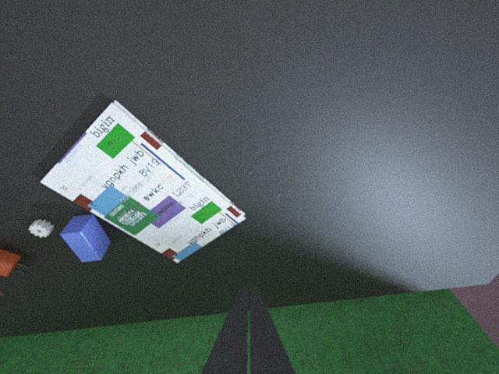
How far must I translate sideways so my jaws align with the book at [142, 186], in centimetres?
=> left 14.4 centimetres
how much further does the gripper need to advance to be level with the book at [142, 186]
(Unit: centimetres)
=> around 19.4 centimetres
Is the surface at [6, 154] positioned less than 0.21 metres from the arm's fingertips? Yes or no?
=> no
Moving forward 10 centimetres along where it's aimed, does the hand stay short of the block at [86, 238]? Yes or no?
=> yes
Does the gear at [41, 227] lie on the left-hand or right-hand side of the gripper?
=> left
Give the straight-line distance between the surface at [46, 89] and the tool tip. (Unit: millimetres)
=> around 294 millimetres
